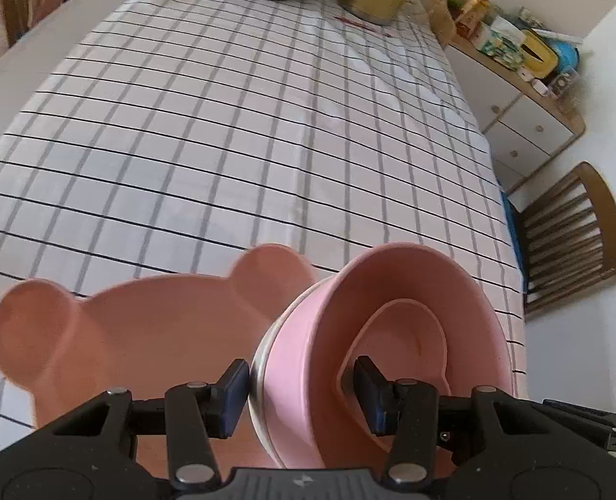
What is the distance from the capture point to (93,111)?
1.117ft

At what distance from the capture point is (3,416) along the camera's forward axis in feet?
0.601

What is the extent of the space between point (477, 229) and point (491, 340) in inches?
14.18

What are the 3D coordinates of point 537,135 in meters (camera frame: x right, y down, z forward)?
(0.767, -0.400, 1.000)

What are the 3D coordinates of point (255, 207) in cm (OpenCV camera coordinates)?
(-5.1, -4.2, 35.4)

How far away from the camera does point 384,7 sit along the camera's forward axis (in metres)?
0.671

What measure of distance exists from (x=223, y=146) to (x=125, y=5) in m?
0.392

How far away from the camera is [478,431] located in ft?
0.235

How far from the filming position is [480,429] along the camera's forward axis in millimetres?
70

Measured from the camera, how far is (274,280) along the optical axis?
0.875 ft

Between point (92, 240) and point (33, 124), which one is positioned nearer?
point (92, 240)

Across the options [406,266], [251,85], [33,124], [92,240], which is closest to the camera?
[406,266]

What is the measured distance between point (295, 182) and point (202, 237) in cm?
12.4

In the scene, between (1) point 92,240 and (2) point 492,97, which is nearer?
(1) point 92,240

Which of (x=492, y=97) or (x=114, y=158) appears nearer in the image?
(x=114, y=158)

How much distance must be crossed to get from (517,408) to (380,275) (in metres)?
0.084

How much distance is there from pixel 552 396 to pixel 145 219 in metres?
1.168

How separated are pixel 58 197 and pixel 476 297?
34.7cm

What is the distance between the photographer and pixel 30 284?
0.600 feet

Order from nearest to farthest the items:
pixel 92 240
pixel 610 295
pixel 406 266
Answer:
pixel 406 266 → pixel 92 240 → pixel 610 295

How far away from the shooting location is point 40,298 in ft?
0.612

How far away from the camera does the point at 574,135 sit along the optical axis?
3.141 feet

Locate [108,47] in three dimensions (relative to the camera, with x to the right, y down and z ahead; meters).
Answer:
(-0.278, -0.295, 0.397)
